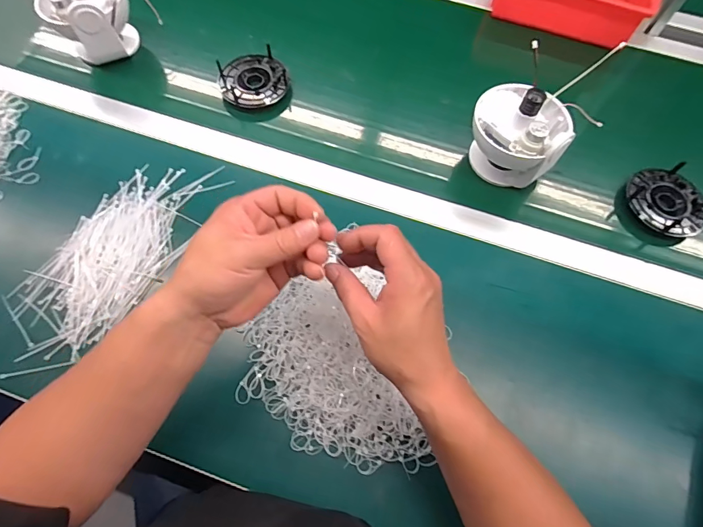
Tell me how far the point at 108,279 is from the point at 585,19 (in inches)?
30.57

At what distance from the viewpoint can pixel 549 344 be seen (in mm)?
444

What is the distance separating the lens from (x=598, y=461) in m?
0.41

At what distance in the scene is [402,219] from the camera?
1.735 feet

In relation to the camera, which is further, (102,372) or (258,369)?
(258,369)

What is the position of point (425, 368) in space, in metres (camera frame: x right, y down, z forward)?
(0.053, 0.076, 0.287)

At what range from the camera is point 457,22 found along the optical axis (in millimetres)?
727

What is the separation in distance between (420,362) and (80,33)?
0.62 metres

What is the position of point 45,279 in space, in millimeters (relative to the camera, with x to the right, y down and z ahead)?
(-354, 19, 471)

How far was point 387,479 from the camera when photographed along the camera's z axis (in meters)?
0.39

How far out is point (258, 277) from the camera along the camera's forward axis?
305 millimetres

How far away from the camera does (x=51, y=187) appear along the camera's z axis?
52.0cm

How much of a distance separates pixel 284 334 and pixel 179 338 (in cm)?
14.5

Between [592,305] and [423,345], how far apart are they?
303mm

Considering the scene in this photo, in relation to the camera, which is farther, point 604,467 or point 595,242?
point 595,242

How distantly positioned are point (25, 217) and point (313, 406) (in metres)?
0.43

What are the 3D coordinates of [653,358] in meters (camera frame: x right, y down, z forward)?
(0.342, 0.108, 0.447)

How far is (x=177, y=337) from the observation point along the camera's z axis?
303 millimetres

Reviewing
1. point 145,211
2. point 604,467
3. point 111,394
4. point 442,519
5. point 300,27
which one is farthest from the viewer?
point 300,27

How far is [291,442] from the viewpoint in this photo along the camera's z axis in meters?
0.41

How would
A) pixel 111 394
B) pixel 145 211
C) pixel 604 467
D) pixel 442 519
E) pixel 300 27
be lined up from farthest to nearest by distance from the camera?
1. pixel 300 27
2. pixel 145 211
3. pixel 604 467
4. pixel 442 519
5. pixel 111 394

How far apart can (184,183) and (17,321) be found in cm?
24.1

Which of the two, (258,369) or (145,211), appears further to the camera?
(145,211)
